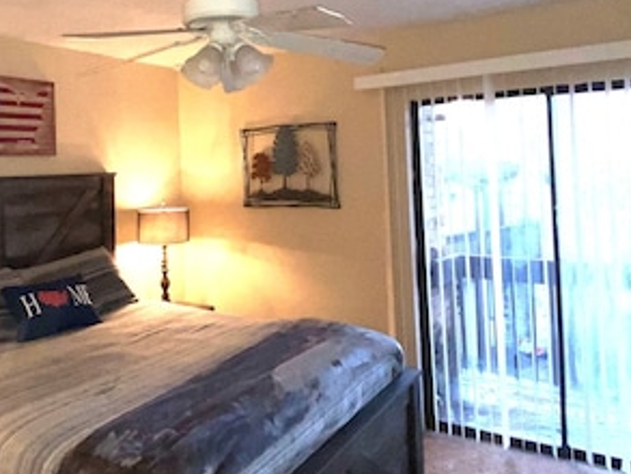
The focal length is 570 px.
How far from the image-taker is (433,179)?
343cm

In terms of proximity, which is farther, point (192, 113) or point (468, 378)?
point (192, 113)

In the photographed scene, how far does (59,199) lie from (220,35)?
2.11m

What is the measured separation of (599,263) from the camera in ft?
10.2

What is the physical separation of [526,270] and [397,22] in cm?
157

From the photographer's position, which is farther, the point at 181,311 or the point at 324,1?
the point at 181,311

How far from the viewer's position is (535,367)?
3.38 metres

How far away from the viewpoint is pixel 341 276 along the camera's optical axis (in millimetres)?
3829

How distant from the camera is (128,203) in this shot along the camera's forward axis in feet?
13.2

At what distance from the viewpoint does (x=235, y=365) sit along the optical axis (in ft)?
7.81

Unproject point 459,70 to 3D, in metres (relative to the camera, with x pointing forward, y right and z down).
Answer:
(3.15, 0.79, -0.95)

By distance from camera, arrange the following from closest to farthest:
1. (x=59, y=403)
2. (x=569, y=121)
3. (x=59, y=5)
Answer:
(x=59, y=403), (x=59, y=5), (x=569, y=121)

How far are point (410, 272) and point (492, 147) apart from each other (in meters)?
0.90

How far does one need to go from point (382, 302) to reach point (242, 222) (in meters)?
1.17

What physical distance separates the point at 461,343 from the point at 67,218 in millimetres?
2507

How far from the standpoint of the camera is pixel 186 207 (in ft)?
14.2

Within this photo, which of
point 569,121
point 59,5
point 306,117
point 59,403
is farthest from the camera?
point 306,117

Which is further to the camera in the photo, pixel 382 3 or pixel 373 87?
pixel 373 87

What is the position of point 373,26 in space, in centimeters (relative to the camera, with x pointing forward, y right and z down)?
(332, 34, -128)

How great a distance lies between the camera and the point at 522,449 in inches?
137

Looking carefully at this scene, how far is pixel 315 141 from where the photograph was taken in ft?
12.3

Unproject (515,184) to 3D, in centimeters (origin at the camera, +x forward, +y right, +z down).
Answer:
(321, 109, -32)

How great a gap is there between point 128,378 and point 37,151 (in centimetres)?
179
